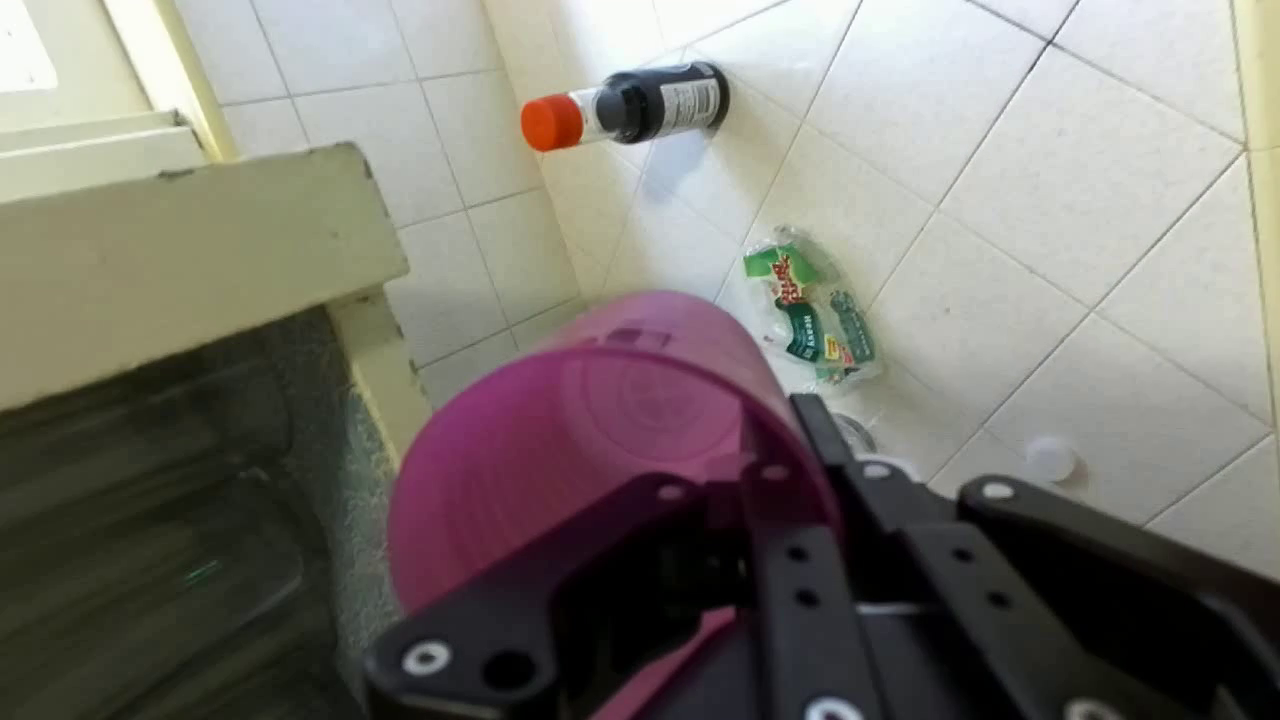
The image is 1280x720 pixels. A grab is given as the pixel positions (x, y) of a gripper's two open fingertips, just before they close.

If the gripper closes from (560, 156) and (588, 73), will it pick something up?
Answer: Yes

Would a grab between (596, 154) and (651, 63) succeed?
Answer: No

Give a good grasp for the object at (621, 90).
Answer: [[573, 73], [592, 160]]

